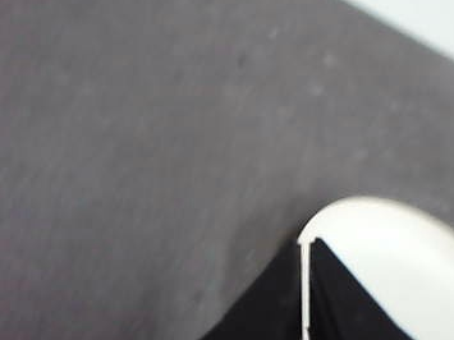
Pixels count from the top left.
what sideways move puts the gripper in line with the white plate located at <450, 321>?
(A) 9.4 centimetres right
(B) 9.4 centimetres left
A
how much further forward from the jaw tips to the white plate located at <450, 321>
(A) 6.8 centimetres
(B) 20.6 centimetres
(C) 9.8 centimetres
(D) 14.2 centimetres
B
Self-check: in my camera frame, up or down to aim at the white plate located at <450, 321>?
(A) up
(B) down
B
